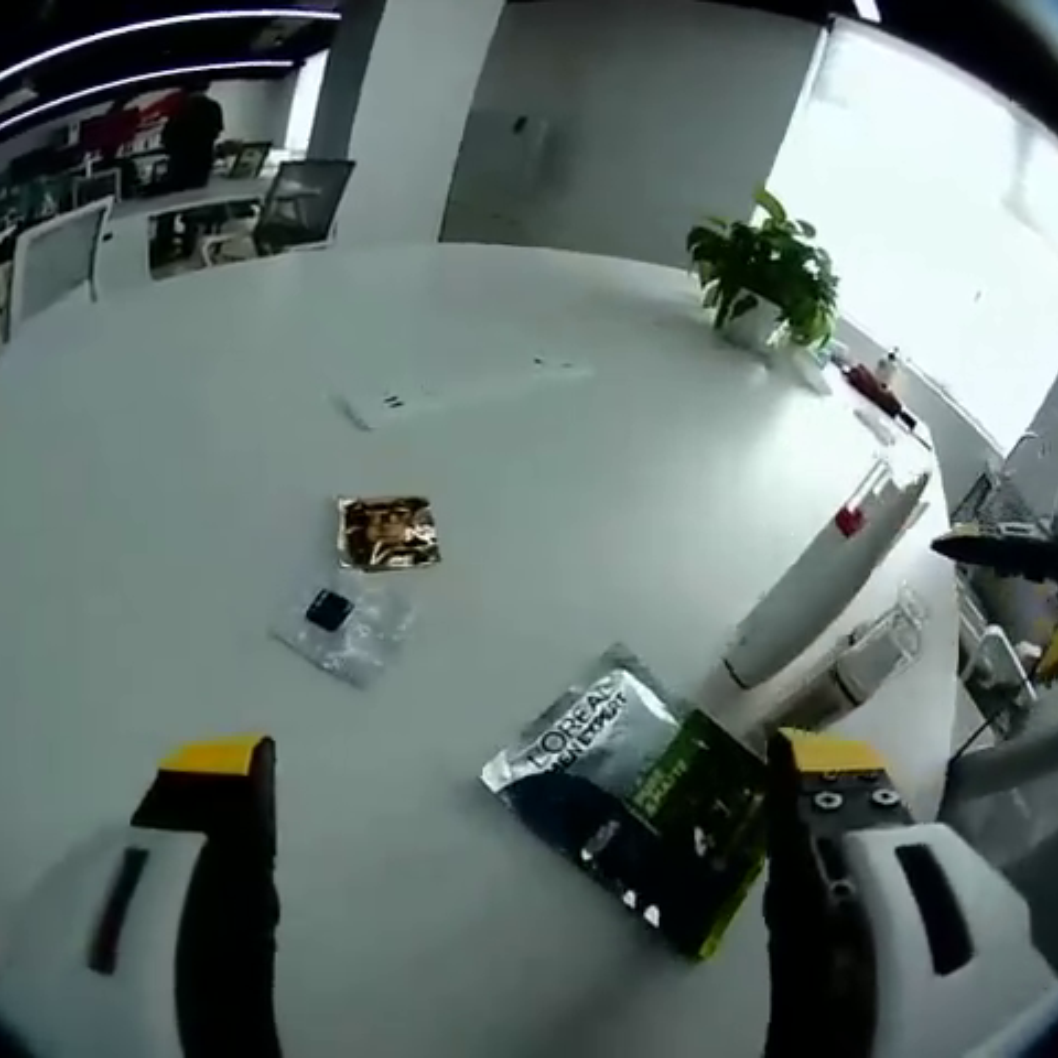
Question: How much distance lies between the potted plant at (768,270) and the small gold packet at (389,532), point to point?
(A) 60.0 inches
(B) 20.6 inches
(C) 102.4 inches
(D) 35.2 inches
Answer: D

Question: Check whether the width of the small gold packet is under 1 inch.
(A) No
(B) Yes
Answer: A

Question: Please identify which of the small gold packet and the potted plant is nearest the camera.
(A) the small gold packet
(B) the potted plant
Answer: A

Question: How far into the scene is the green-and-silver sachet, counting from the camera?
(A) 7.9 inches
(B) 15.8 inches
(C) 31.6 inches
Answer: A

